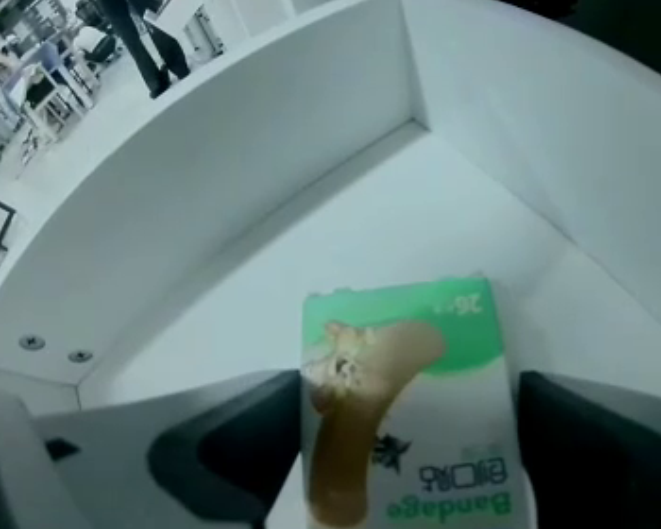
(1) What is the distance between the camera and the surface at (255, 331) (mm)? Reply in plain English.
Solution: Its depth is about 140 mm.
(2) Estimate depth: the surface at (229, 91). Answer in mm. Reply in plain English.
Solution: That's 102 mm.
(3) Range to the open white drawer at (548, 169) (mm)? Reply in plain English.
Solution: Depth: 90 mm.
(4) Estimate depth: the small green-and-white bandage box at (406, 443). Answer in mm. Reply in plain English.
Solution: It's roughly 74 mm from the lens.
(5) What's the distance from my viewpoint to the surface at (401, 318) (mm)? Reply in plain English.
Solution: 90 mm from the camera.
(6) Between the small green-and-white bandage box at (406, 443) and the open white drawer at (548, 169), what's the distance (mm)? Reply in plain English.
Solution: roughly 115 mm
